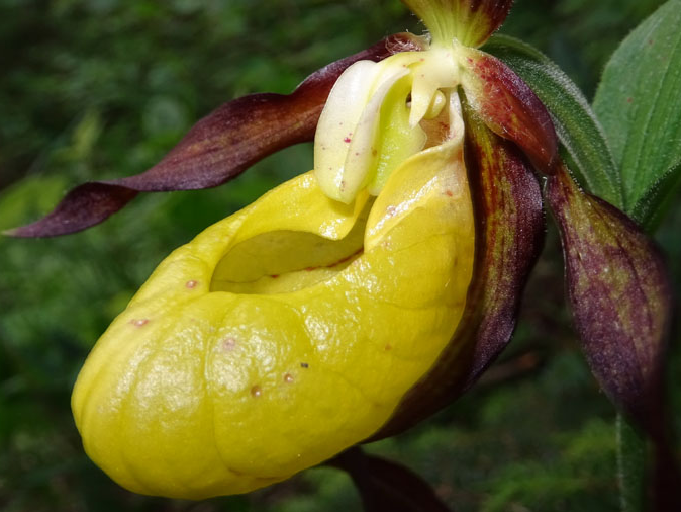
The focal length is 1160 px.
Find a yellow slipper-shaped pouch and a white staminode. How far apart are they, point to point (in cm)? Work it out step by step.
Yellow slipper-shaped pouch: pixel (281, 334), depth ≈ 7.8 cm
White staminode: pixel (379, 118), depth ≈ 8.7 cm
Difference in the image plane ≈ 1.7 cm
Depth difference = 8.7 − 7.8 = 0.9 cm
Straight-line distance = √(difference in the image plane² + depth difference²) = √(1.7² + 0.9²) = 1.9 cm
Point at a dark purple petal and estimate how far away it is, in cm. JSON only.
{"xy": [216, 146], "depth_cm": 9.7}
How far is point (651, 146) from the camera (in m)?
0.087
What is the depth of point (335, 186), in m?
0.086
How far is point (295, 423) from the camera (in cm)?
7.7
